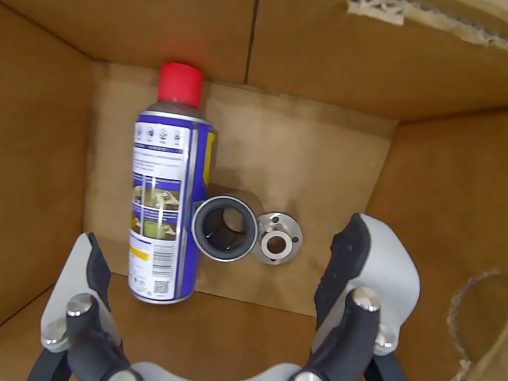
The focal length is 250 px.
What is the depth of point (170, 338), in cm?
20.7
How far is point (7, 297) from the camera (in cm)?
18.0
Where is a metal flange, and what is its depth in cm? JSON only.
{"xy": [279, 239], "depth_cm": 24.3}
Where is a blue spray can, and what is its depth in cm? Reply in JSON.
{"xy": [163, 198], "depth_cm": 18.2}
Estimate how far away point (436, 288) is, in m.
0.155
